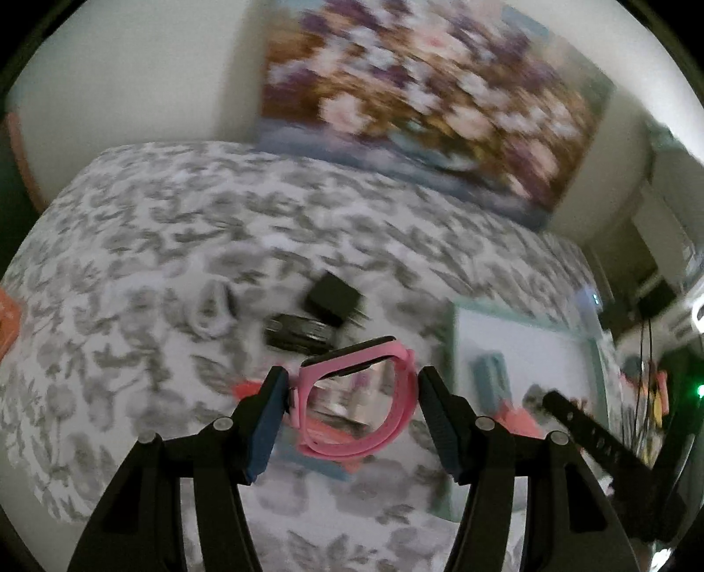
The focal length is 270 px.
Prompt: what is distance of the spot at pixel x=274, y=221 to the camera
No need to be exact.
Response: Approximately 33cm.

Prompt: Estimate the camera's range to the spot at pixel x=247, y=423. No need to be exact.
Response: Approximately 7cm.

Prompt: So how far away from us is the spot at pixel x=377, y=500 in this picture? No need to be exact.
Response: Approximately 19cm.

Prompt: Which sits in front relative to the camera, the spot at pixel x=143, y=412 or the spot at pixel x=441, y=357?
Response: The spot at pixel x=143, y=412.

